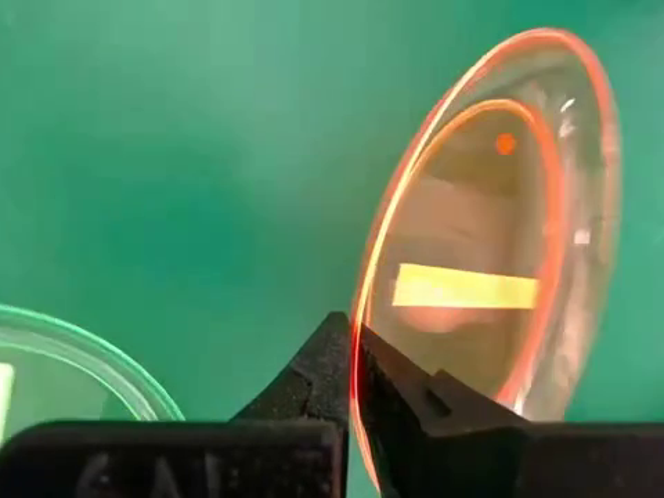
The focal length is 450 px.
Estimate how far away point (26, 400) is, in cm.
14.9
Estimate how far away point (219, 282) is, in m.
0.16
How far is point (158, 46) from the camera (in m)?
0.14
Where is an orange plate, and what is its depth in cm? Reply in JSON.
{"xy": [486, 263], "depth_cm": 16.5}
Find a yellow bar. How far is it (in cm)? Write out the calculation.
Position in the image: (464, 288)
Opposite edges: (465, 307), (466, 271)
Apparent size = √((466 − 465)² + (307 − 271)²) = 36 px
Actual size ≈ 1.3 cm
Distance = focal length × actual size / apparent size = 450 × 1.3 / 36 = 16.2 cm
